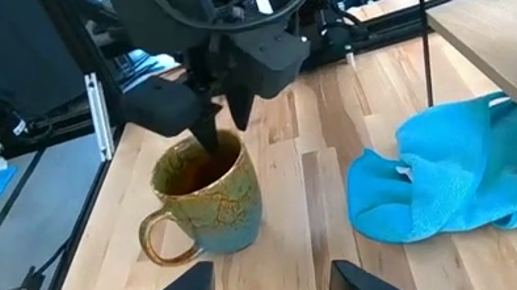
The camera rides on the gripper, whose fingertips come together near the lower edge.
What's the left-right separation from the fingertips to the green-lined dark mug, in millimetres? Roughly is fine. Tell me briefly. Close to 30 mm to the left.
What's the left-right separation from the fingertips to the cloth at (x=490, y=167), in millimetres? Roughly is fine. Tell me briefly. Close to 232 mm to the right.
how much further forward from the gripper tips to the green-lined dark mug
Give it in millimetres. Roughly is fine. Tell me briefly. 270 mm more.
Could you estimate how far the cloth at (x=490, y=167) is from the camera, in millimetres? Roughly is fine. Tell me briefly. Close to 411 mm.
